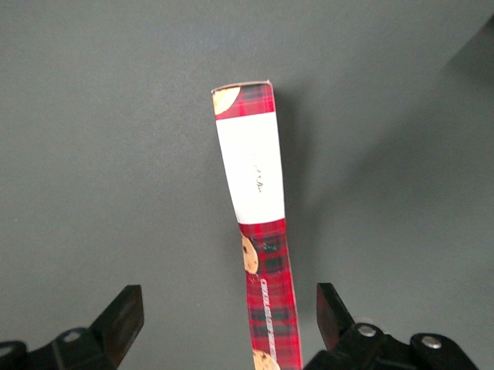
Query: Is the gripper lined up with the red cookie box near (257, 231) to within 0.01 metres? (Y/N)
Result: N
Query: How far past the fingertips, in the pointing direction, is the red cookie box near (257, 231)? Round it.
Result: 6 centimetres
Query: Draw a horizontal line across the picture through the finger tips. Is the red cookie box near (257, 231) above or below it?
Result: above
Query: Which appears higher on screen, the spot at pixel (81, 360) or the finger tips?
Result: the finger tips
